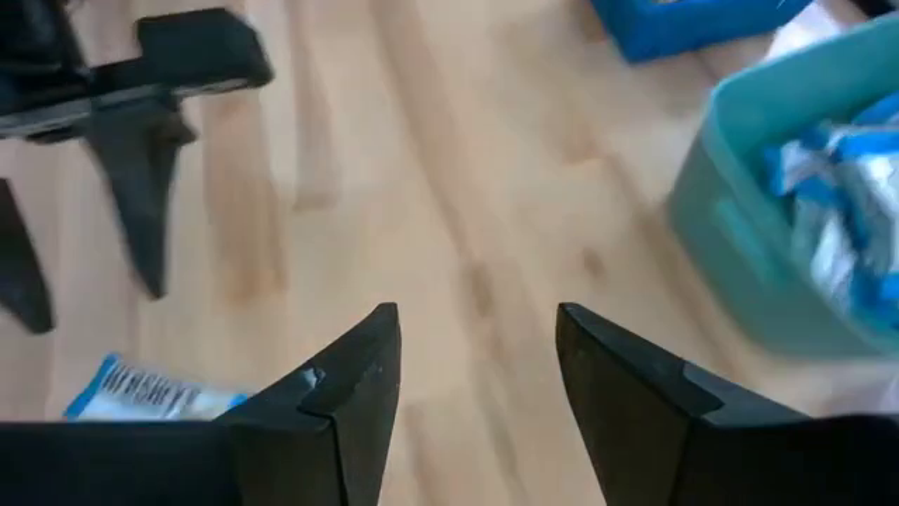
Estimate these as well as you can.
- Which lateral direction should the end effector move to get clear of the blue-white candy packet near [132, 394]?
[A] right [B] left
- [A] right
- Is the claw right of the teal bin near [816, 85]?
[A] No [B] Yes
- [A] No
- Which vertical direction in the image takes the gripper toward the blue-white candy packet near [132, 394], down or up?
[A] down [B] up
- [A] down
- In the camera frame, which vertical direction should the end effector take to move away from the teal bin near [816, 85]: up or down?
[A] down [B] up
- [A] down
